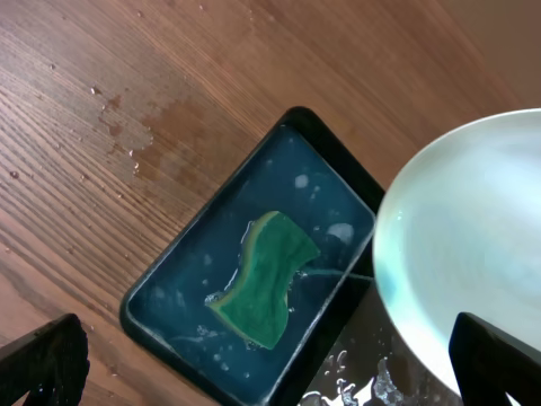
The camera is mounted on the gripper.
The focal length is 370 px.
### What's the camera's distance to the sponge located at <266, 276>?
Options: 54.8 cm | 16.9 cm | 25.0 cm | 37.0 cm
37.0 cm

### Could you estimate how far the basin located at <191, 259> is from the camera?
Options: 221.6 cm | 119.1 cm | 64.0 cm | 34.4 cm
34.4 cm

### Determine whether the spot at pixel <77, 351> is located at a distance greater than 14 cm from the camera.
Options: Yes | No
No

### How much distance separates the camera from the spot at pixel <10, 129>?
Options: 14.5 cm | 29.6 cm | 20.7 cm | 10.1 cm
29.6 cm

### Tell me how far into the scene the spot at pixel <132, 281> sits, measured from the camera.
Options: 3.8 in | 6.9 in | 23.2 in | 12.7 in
12.7 in

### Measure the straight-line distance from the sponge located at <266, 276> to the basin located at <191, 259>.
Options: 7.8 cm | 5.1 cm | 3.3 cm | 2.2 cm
7.8 cm

